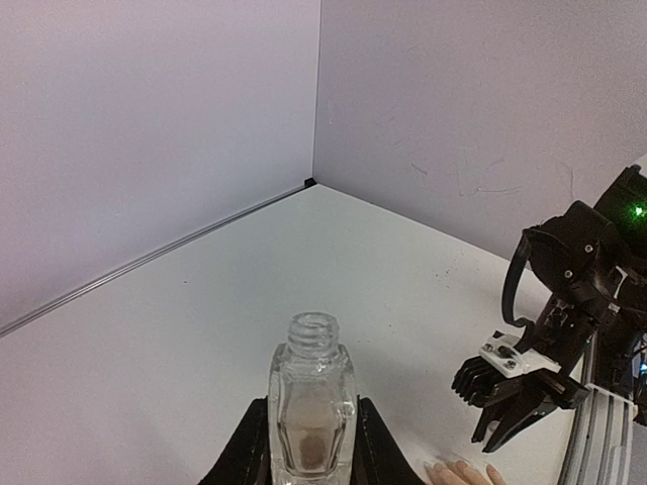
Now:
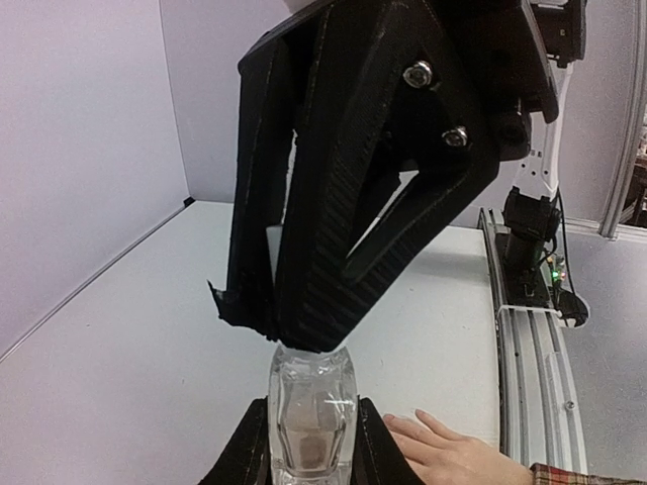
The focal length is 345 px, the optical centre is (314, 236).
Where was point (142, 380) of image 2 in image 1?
[229, 356]
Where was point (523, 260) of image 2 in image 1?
[620, 343]
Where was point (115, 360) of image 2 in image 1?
[206, 326]
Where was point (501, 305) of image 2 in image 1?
[588, 383]
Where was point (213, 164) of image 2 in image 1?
[344, 152]
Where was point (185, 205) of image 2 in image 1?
[305, 185]
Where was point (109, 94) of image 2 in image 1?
[257, 58]
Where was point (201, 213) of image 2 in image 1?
[321, 198]
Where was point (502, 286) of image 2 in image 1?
[594, 363]
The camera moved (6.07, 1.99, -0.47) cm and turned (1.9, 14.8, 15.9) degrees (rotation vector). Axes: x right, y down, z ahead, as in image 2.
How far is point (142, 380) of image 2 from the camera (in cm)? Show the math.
Match in image 1: (229, 356)
Lens distortion: too large to triangulate
Estimated depth ≈ 38.0 cm
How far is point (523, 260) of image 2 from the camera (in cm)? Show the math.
Match in image 1: (620, 343)
Lens distortion: too large to triangulate
Estimated depth ≈ 48.2 cm
